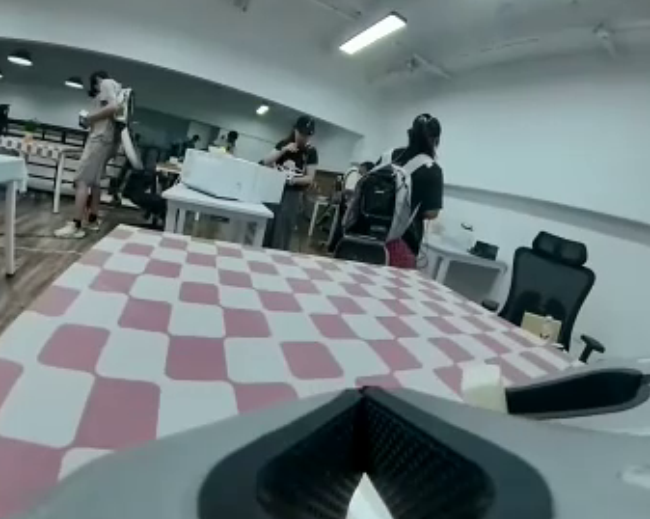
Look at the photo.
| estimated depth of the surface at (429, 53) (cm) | 339 |
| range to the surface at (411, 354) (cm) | 45 |
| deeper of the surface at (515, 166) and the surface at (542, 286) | surface at (515, 166) |
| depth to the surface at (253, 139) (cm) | 515 |
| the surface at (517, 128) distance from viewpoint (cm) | 261 |
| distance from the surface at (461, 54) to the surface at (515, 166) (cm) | 164 |
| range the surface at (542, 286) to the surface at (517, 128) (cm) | 209 |
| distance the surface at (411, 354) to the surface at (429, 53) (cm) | 443 |
